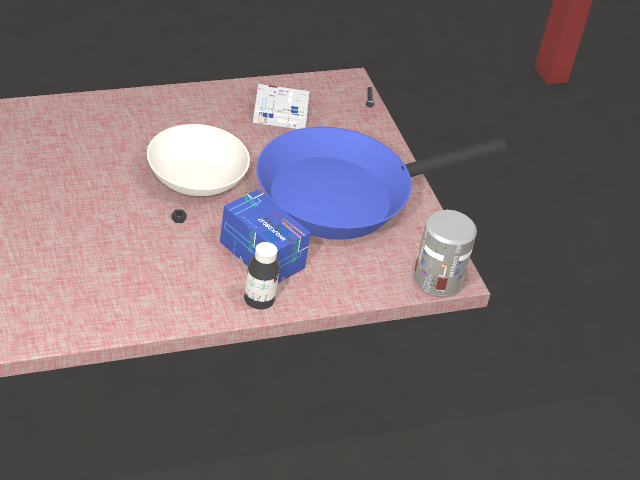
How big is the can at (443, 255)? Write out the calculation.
Actual size ≈ 12.6 cm
Opposite edges: (434, 294), (455, 211)
Apparent size = √((455 − 434)² + (294 − 211)²) = 86 px
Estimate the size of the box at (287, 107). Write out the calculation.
Actual size ≈ 8.6 cm
Opposite edges: (255, 103), (307, 110)
Apparent size = √((307 − 255)² + (110 − 103)²) = 52 px
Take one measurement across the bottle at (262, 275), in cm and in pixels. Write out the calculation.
Actual size ≈ 4.3 cm
Opposite edges: (247, 273), (277, 277)
Apparent size = √((277 − 247)² + (277 − 273)²) = 30 px
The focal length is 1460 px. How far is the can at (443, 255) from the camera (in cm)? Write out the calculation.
Distance = focal length × actual size ÷ apparent size = 1460 × 12.6 ÷ 86 = 213.9 cm
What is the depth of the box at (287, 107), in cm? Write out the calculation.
Distance = focal length × actual size ÷ apparent size = 1460 × 8.6 ÷ 52 = 241.5 cm
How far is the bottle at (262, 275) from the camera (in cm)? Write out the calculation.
Distance = focal length × actual size ÷ apparent size = 1460 × 4.3 ÷ 30 = 209.3 cm
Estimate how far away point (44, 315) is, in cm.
200.1
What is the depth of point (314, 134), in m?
2.32
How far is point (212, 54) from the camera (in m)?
3.56
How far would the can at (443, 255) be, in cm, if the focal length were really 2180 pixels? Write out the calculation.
Distance = focal length × actual size ÷ apparent size = 2180 × 12.6 ÷ 86 = 319.4 cm
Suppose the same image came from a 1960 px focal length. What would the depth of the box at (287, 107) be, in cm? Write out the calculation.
Distance = focal length × actual size ÷ apparent size = 1960 × 8.6 ÷ 52 = 324.2 cm
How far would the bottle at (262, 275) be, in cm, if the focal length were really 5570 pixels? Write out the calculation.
Distance = focal length × actual size ÷ apparent size = 5570 × 4.3 ÷ 30 = 798.4 cm
